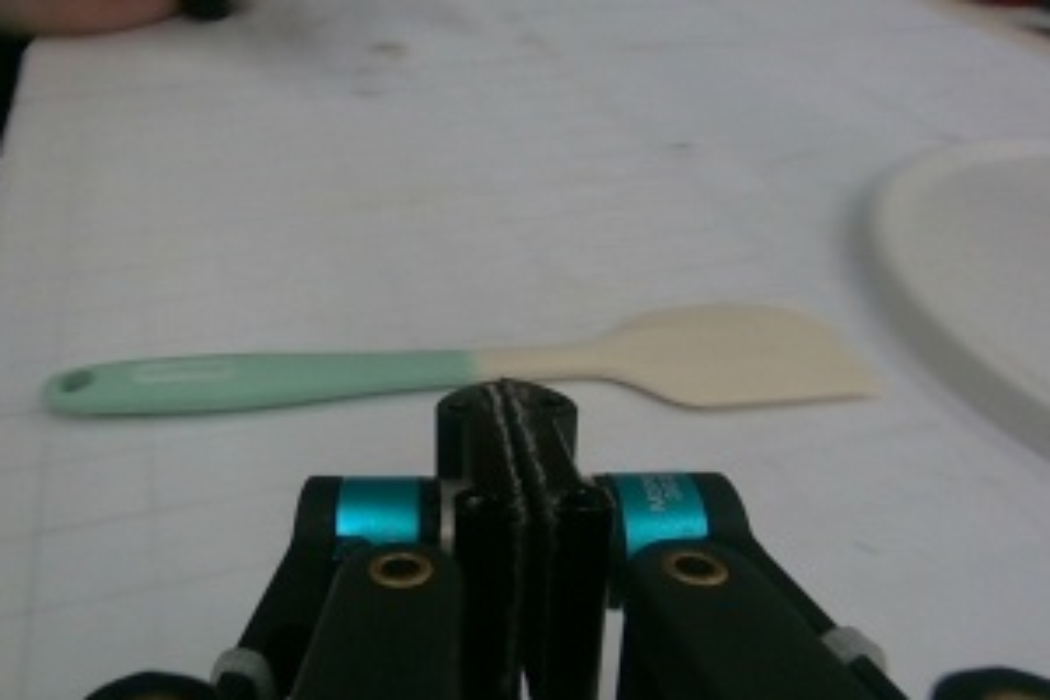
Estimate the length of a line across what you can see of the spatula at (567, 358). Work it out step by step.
Real size ~ 21.0 cm
Edges: (85, 365), (855, 355)
Size in the image = sqrt((855 - 85)**2 + (365 - 355)**2) = 770 px
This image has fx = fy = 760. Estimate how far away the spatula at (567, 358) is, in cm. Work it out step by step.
Depth = focal length * real size / size in the image = 760 * 21.0 / 770 = 20.7 cm
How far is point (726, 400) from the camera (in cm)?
19.5
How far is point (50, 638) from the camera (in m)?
0.144
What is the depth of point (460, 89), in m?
0.342
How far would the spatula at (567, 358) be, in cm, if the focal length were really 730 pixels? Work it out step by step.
Depth = focal length * real size / size in the image = 730 * 21.0 / 770 = 19.9 cm
